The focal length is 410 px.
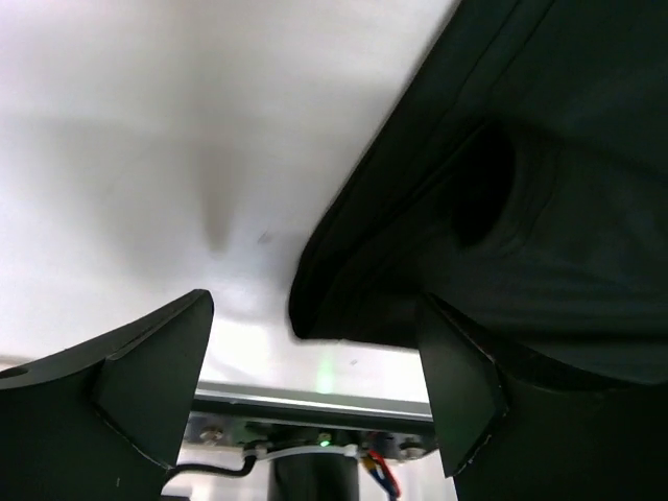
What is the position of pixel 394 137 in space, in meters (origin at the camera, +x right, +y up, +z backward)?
(0.018, 0.031, -0.108)

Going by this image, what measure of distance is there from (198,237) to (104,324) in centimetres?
8.3

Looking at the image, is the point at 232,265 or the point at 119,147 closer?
the point at 119,147

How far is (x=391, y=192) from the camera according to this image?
0.403ft

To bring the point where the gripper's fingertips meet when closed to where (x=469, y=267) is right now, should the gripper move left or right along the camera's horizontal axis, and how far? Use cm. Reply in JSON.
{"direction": "right", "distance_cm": 5.8}

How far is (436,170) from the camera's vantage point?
11.6 centimetres

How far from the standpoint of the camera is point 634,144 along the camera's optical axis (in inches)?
4.31

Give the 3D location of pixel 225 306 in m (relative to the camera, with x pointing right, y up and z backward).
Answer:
(-0.043, -0.022, -0.175)

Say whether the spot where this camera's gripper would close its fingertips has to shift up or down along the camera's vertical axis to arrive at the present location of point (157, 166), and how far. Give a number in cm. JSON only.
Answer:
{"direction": "up", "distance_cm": 4.2}

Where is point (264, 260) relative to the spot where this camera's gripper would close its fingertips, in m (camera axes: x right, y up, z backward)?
(-0.017, 0.015, -0.001)

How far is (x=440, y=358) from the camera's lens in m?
0.11

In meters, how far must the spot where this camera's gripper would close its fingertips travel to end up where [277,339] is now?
0.06

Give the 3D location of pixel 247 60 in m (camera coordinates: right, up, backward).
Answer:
(-0.018, 0.044, -0.093)

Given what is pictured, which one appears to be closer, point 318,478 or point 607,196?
point 607,196

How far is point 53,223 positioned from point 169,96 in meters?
0.07

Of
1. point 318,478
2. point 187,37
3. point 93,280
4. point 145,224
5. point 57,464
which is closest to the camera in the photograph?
point 57,464

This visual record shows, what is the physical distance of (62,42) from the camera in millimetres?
90

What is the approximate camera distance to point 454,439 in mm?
103

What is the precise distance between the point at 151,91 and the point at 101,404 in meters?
0.07

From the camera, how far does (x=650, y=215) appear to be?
0.429 feet

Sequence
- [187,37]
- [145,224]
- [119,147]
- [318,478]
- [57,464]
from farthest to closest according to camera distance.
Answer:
[318,478]
[145,224]
[119,147]
[187,37]
[57,464]

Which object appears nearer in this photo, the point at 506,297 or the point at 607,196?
the point at 607,196

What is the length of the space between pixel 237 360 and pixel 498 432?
163 millimetres

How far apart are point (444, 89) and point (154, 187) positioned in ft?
0.28

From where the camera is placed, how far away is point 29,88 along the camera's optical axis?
0.10m

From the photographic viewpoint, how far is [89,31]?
0.09 metres

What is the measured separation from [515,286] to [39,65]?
6.52 inches
